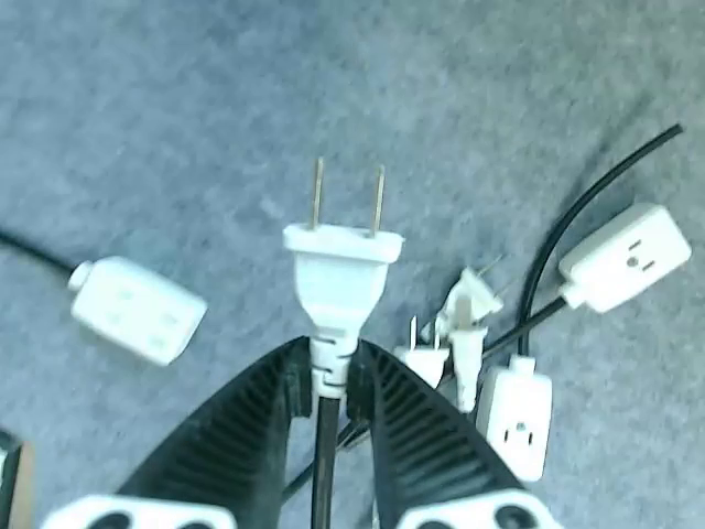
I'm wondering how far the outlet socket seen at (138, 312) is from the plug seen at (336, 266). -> 15.8 centimetres
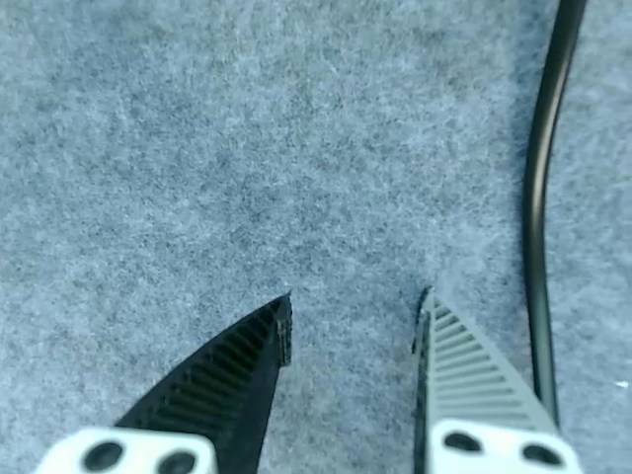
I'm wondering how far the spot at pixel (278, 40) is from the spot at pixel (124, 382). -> 13.7 centimetres
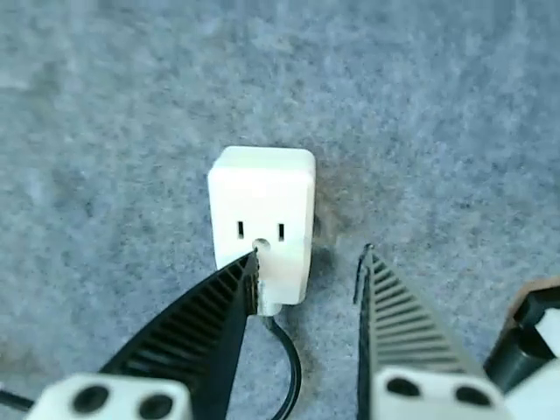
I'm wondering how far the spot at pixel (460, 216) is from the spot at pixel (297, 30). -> 8.5 centimetres
